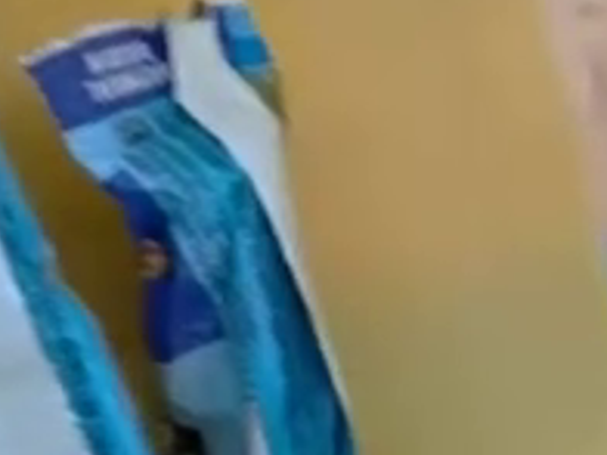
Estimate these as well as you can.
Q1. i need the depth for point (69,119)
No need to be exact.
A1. That's 132 millimetres.

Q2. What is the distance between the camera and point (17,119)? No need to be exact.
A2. About 153 millimetres.

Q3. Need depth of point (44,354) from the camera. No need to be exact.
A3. Estimated at 121 millimetres.

